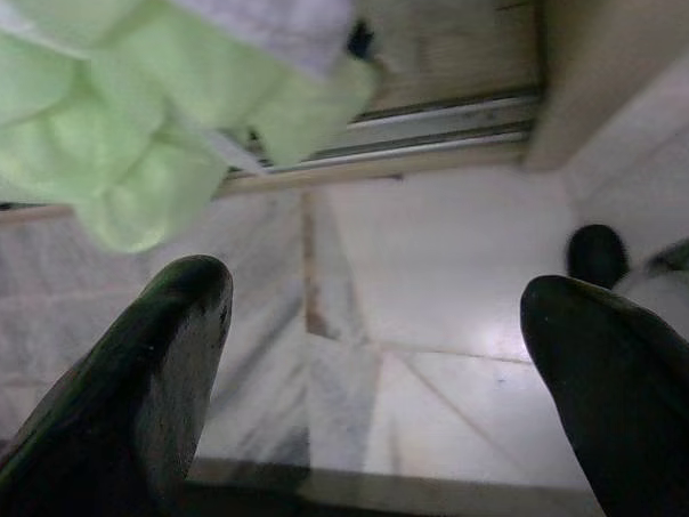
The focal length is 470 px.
Does the surface at column 637, row 161 lie beyond 40 centimetres of the camera? True or false?

true

Measure how far the surface at column 621, row 487 and the surface at column 637, row 161 are from each other.

58.2 centimetres

For this image, determine the depth of the surface at column 671, row 188.

54.0 centimetres

distance from camera to the surface at column 659, row 146?

53.8 centimetres

Is the surface at column 621, row 487 less than 4 centimetres out from the lens? True or false?

false

Which is the closer of the two, the surface at column 270, row 451 or the surface at column 90, row 304?

the surface at column 270, row 451

